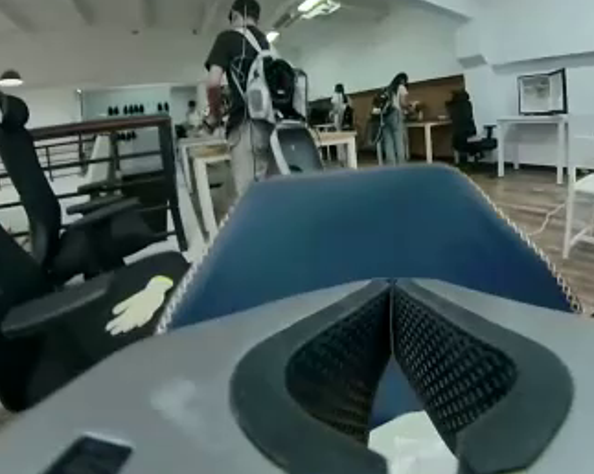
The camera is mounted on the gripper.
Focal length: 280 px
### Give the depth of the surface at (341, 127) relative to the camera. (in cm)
The surface at (341, 127) sits about 461.9 centimetres away.

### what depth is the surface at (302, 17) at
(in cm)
It's about 360.1 centimetres away.

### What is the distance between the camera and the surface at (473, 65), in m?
Roughly 2.546 metres.

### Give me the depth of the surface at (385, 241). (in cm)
Approximately 28.4 centimetres.

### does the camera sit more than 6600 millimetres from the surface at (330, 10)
No.

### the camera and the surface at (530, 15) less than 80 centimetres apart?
No.

